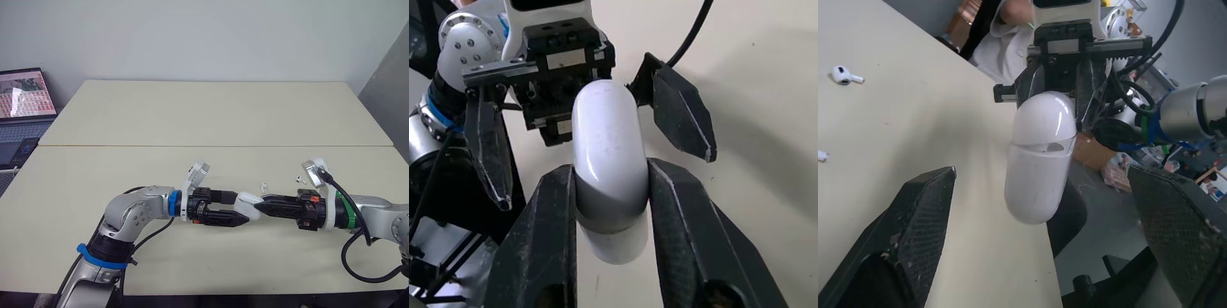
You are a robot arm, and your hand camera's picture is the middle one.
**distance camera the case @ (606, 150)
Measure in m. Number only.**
0.093

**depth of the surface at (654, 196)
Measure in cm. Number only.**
9.0

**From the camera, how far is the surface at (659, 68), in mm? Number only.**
182

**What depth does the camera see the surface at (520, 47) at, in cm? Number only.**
18.2

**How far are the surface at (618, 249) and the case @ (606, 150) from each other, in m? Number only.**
0.037

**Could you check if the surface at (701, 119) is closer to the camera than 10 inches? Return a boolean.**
true

